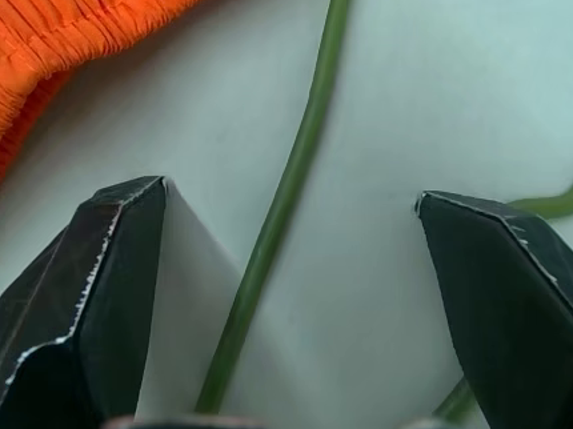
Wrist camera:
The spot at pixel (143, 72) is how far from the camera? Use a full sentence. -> As far as I can tell, the spot at pixel (143, 72) is 4.0 in from the camera.
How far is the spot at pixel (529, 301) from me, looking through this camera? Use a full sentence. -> The spot at pixel (529, 301) appears at a camera distance of 2.8 in.
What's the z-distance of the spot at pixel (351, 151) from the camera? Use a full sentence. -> Relative to the camera, the spot at pixel (351, 151) sits at a depth of 4.1 in.
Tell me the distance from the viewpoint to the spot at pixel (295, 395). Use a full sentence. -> The spot at pixel (295, 395) lies at roughly 4.0 in from the camera.
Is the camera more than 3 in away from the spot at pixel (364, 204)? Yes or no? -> yes
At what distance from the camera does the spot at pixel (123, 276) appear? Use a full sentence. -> The picture puts the spot at pixel (123, 276) at a depth of 2.8 in.
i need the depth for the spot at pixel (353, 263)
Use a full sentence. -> The camera sees the spot at pixel (353, 263) at a depth of 4.1 in.
